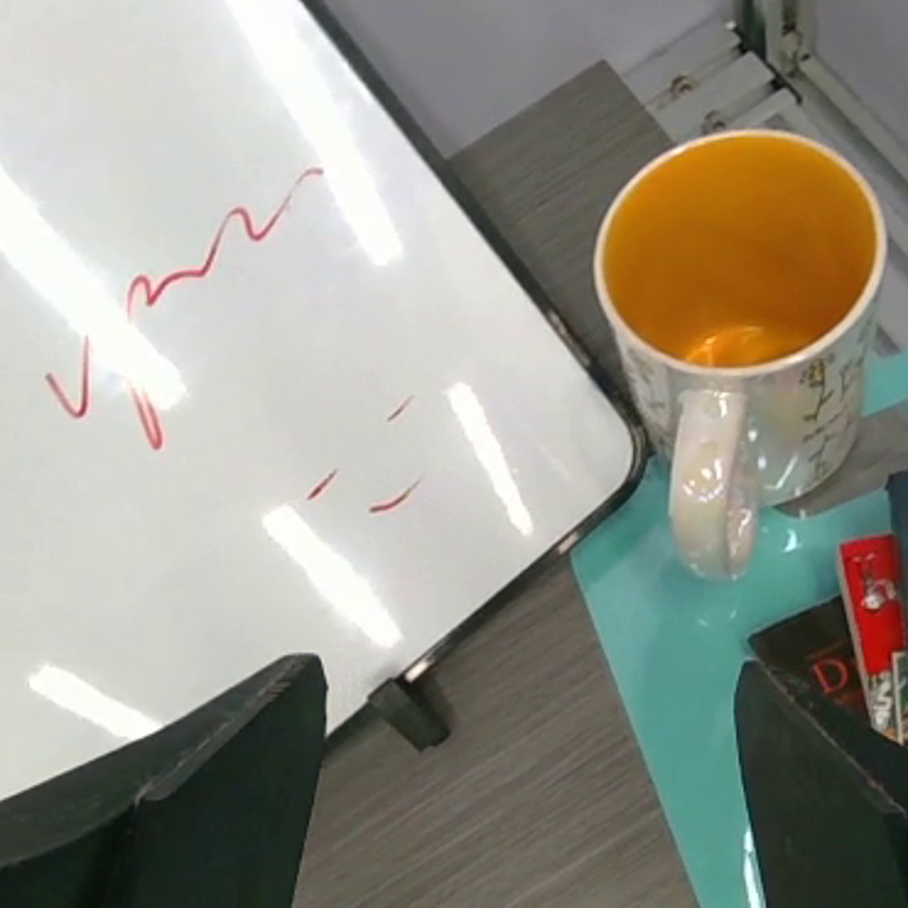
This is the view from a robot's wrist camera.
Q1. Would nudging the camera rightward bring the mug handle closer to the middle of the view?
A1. Yes.

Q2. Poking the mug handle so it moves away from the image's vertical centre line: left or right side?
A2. Left.

